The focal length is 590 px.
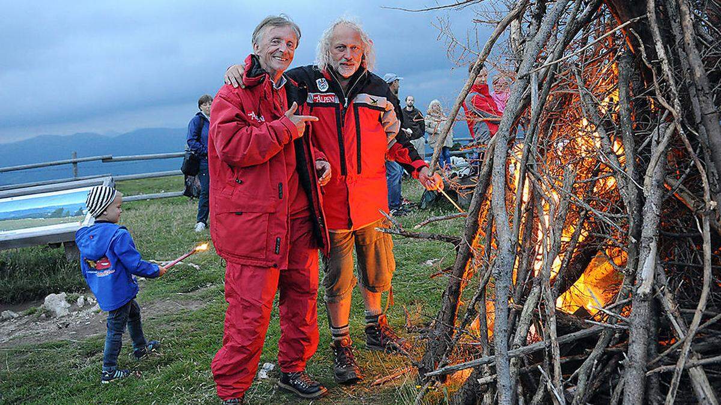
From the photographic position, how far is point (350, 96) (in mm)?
3969

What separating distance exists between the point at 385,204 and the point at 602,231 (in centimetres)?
172

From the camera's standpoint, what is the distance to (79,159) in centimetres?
1504

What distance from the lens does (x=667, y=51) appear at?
246 cm

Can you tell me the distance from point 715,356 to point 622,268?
463mm

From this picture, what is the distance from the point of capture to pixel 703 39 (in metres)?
2.47

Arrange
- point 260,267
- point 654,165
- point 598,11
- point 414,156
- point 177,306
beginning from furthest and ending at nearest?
1. point 177,306
2. point 414,156
3. point 260,267
4. point 598,11
5. point 654,165

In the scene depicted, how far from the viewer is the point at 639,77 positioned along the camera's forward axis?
2666 millimetres

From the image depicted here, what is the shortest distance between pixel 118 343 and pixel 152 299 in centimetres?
189

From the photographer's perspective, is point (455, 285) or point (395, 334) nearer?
point (455, 285)

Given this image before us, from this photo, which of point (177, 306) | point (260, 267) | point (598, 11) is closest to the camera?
point (598, 11)

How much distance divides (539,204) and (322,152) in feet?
5.44

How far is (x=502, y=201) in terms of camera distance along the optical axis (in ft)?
8.74

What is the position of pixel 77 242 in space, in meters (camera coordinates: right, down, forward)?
(-2.20, 0.31, 4.56)

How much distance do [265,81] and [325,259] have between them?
4.21 feet

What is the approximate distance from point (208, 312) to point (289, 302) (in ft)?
7.34

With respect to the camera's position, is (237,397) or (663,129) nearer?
(663,129)

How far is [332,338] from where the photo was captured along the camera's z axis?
459cm

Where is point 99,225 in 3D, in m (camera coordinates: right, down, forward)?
(-2.05, 0.18, 4.62)

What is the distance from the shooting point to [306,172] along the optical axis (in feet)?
12.2

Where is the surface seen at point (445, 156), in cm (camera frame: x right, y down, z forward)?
(155, -83, 1073)

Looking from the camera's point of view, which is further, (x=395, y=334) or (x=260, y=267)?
(x=395, y=334)

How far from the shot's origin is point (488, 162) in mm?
2936
